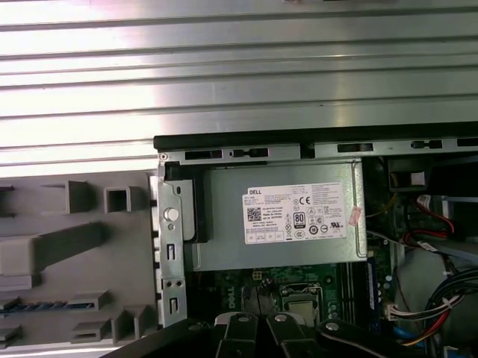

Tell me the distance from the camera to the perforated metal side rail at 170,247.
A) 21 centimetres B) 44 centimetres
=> A
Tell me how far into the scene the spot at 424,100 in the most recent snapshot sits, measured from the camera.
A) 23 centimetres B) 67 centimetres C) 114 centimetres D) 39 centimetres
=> D
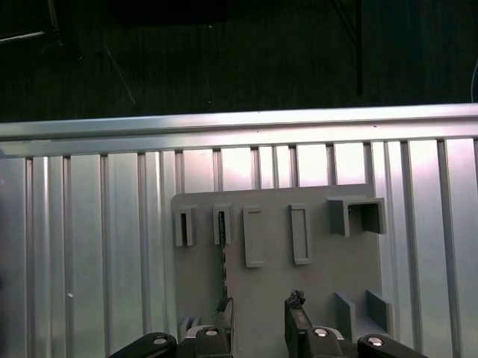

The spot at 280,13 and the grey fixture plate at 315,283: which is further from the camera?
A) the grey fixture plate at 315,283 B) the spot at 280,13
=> B
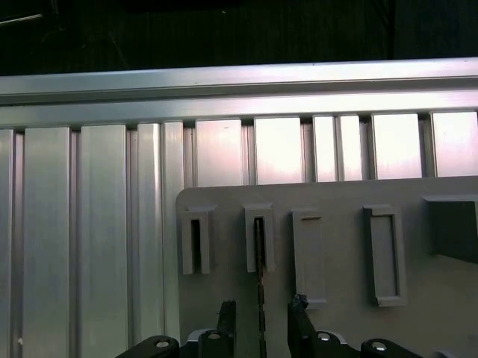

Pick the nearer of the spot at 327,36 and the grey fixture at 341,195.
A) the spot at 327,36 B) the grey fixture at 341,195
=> B
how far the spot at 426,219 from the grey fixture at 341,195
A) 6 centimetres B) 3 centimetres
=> A
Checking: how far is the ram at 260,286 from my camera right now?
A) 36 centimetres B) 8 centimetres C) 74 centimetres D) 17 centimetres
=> D
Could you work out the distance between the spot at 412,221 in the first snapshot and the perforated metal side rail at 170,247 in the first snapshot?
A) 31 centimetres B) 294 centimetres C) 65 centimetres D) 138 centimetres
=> A
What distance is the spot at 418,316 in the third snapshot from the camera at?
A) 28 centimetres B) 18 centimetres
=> B
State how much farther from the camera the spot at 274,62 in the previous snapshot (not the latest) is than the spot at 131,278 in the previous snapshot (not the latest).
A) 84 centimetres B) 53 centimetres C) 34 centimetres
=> A
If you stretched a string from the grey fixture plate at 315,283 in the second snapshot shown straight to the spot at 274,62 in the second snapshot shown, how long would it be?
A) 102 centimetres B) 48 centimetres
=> A
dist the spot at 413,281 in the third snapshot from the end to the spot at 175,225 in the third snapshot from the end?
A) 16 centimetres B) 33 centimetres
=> B
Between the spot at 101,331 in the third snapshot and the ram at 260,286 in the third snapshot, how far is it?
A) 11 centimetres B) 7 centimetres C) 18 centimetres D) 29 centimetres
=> A
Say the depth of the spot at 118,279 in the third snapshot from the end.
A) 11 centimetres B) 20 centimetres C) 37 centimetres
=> C
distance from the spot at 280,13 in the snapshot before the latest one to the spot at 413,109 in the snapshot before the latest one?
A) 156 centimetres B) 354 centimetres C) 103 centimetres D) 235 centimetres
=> C
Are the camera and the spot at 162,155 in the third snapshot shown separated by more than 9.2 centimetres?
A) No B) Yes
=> B
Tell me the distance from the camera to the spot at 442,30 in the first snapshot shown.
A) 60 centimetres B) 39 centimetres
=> B
